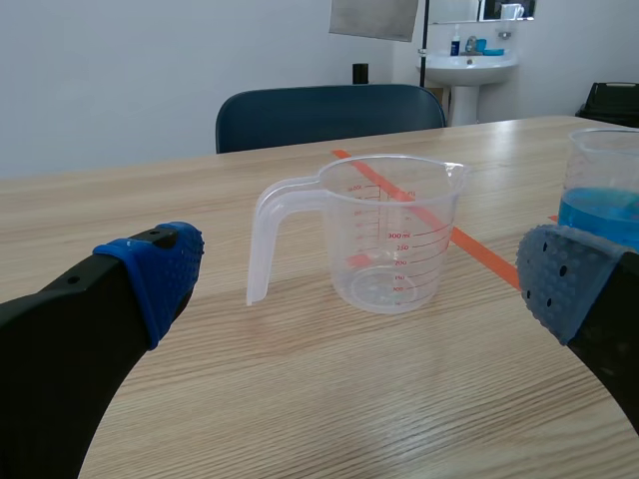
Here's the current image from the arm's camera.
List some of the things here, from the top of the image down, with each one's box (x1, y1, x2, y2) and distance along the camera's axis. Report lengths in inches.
metal faucet: [460, 36, 483, 56], 91.6 in
white pedestal sink: [425, 54, 518, 126], 87.3 in
dark blue chair: [216, 85, 445, 153], 28.8 in
cup with blue liquid: [558, 129, 639, 249], 12.0 in
clear plastic measuring cup: [247, 155, 468, 313], 8.5 in

